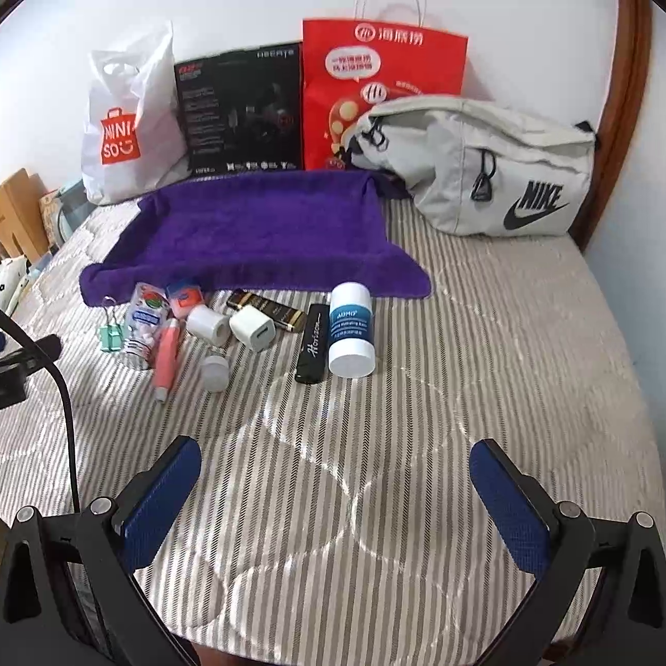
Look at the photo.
> I'm curious how wide the white charger is. (in millimetres) Number only.
40
